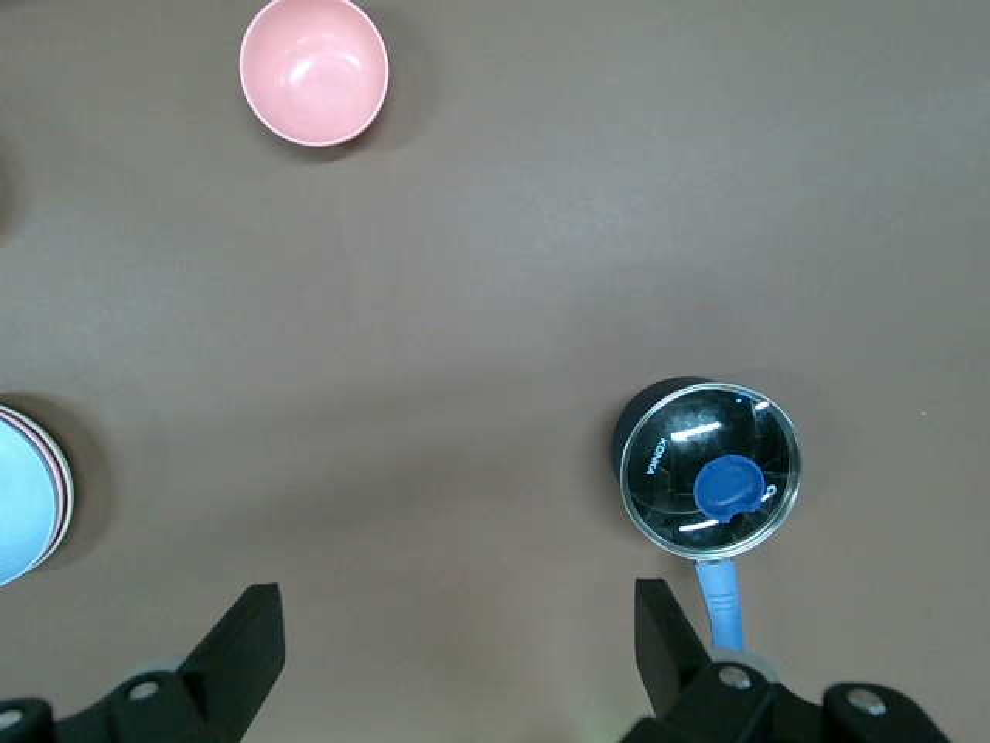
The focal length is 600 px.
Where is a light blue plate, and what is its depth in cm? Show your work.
Position in the image: (28, 494)
Edge pixels: (28, 440), (28, 570)
Size in the image = 570 − 440 = 130 px
Actual size ≈ 13.6 cm
Depth = focal length × actual size / size in the image = 600 × 13.6 / 130 = 62.8 cm
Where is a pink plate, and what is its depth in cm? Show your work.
Position in the image: (314, 61)
Edge pixels: (240, 72), (387, 72)
Size in the image = 387 − 240 = 147 px
Actual size ≈ 13.8 cm
Depth = focal length × actual size / size in the image = 600 × 13.8 / 147 = 56.3 cm
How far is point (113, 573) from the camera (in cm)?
66.3
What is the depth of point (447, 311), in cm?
62.6
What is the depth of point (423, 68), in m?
0.590
